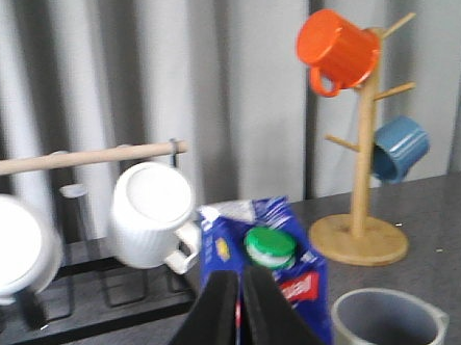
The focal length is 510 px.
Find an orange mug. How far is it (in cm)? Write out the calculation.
Pixel: (340, 52)
Edges: (297, 36), (369, 75)
Size in the image = √((369 - 297)² + (75 - 36)²) = 82 px
True size ≈ 9.1 cm
Depth = focal length · true size / size in the image = 510 · 9.1 / 82 = 56.6 cm
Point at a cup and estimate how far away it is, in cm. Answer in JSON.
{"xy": [153, 195], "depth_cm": 47.7}
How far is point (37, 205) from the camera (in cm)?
64.3
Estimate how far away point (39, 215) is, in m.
0.44
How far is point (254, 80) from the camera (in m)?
0.72
